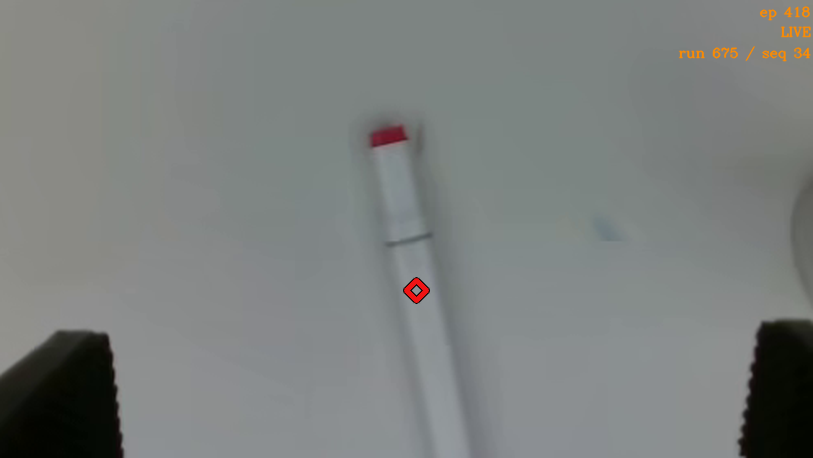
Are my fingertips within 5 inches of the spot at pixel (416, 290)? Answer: No
